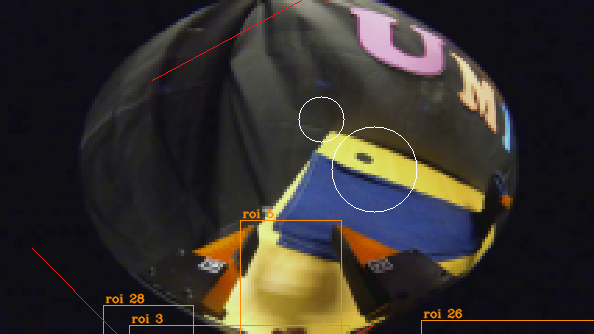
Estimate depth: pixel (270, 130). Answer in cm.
40.6 centimetres.

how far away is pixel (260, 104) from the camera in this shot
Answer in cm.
36.1 centimetres.

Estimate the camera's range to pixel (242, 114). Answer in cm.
37.9 centimetres.

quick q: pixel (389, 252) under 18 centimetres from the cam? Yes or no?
Yes.

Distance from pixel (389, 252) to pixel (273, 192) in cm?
46.3 centimetres.

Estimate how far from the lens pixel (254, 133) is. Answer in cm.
41.2 centimetres.

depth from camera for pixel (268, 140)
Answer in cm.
42.2 centimetres.

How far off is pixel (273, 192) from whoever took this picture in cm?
51.3 centimetres.

